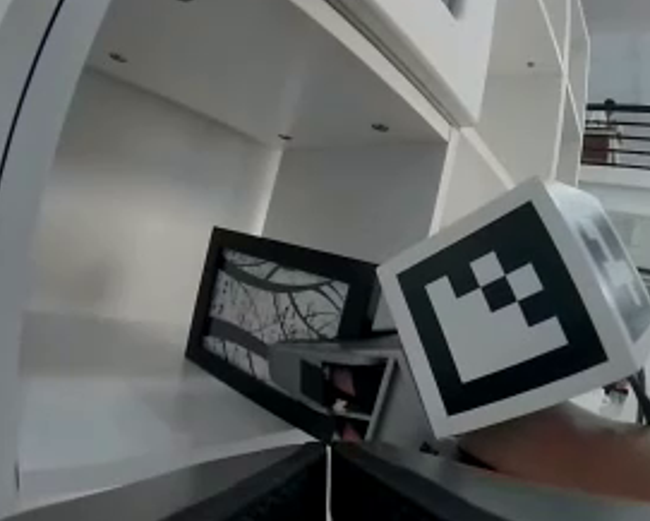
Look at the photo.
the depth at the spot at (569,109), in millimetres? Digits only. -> 677
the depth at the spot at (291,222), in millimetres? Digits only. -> 405
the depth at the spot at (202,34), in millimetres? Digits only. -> 204
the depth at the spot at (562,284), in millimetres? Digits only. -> 91
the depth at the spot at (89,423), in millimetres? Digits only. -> 153
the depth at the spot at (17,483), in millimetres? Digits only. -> 104
